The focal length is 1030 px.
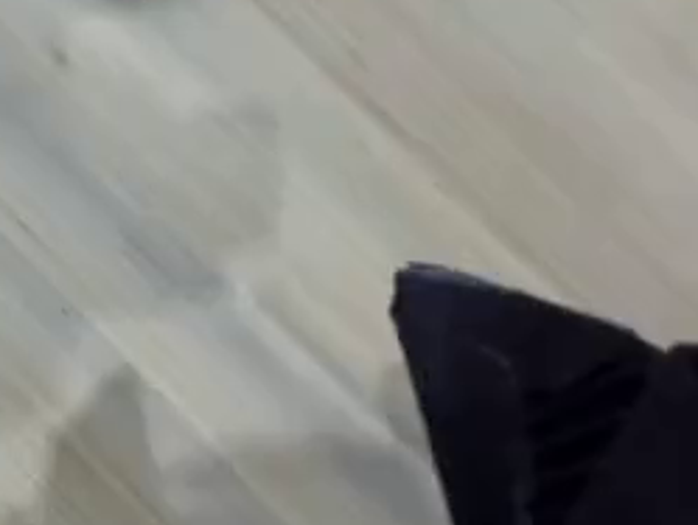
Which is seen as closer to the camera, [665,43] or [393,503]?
[393,503]

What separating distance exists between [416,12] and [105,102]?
0.138 meters

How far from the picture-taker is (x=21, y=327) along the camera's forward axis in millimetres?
417

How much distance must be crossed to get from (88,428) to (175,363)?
45 millimetres

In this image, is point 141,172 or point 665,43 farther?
point 665,43

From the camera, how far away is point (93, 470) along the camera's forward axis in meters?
0.417

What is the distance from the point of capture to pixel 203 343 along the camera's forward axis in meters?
0.426

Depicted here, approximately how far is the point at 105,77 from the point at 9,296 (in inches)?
4.04

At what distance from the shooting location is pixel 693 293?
0.452m

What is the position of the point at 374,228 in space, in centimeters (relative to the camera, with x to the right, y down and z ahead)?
(0.9, -1.4, 43.8)

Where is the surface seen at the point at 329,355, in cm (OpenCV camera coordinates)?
(-0.9, 3.8, 43.2)

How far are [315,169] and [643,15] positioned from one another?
0.152 metres

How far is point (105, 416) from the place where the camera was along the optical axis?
419mm

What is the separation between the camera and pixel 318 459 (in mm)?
428

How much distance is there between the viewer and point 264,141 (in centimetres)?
43.5

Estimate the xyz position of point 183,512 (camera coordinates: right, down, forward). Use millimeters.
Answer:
(-68, 103, 420)

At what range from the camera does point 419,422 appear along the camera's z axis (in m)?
0.434

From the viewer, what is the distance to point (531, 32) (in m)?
0.452

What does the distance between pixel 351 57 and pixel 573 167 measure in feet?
0.335

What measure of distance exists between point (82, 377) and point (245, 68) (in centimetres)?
14.8
